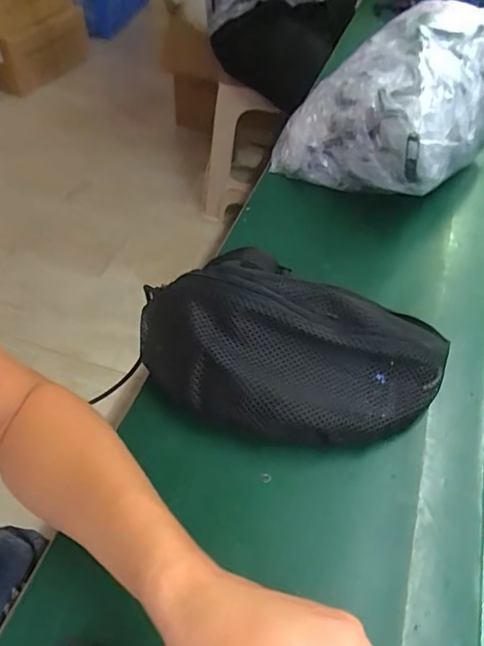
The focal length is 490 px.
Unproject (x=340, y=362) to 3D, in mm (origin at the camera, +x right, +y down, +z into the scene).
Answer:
(83, 34, 403)

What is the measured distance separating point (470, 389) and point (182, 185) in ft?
5.21

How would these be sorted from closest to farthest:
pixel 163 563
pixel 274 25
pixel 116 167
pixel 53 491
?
pixel 163 563, pixel 53 491, pixel 274 25, pixel 116 167

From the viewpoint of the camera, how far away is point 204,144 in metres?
2.03

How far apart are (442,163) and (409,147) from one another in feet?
0.16

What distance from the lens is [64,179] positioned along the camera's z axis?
6.058 feet

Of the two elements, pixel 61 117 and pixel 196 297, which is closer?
pixel 196 297

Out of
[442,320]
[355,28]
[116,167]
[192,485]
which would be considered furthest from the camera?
[116,167]

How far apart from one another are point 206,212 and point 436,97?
1.19 metres

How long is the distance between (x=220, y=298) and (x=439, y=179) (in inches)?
11.69

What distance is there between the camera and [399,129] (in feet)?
1.66

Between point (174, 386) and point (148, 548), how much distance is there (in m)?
0.17

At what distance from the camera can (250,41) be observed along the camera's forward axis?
1303mm

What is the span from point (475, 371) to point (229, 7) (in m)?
1.14

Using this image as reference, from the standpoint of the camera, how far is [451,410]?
41.5 centimetres

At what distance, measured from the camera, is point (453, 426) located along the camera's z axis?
1.331 feet

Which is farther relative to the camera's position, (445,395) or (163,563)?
(445,395)

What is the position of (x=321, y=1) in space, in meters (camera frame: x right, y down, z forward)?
(0.193, -0.761, 1.201)

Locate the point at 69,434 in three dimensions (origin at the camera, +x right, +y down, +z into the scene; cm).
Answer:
(-11.7, 7.7, 34.0)

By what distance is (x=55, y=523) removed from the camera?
1.089ft

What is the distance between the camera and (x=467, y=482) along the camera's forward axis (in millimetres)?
371

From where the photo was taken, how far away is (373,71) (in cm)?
54.1

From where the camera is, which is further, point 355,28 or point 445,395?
point 355,28
